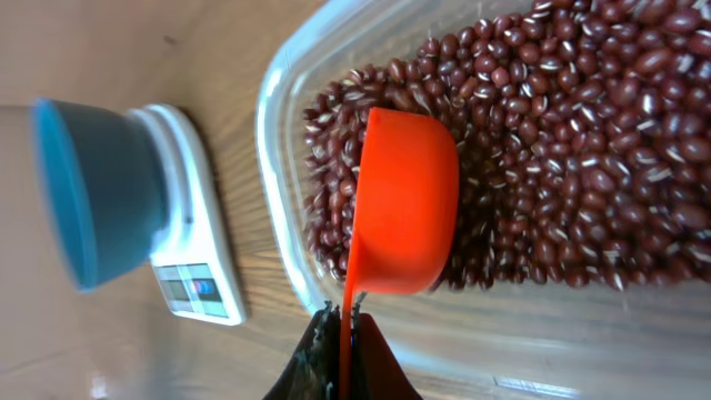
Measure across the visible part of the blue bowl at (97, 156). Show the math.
Real size: about 13.7 cm
Edge pixels: (85, 106), (125, 272)
Size in pixels = sqrt((125 - 85)^2 + (272 - 106)^2) = 171 px
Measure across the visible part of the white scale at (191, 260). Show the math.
Real size: about 21.6 cm
Edge pixels: (153, 105), (207, 322)
Size in pixels = sqrt((207 - 153)^2 + (322 - 105)^2) = 224 px
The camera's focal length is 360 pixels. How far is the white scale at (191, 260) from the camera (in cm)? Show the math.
Depth = focal length * real size / size in pixels = 360 * 21.6 / 224 = 34.7 cm
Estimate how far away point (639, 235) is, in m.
0.101
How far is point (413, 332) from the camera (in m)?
0.205
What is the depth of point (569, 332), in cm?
14.9
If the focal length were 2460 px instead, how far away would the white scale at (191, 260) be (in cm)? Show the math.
Depth = focal length * real size / size in pixels = 2460 * 21.6 / 224 = 237.2 cm
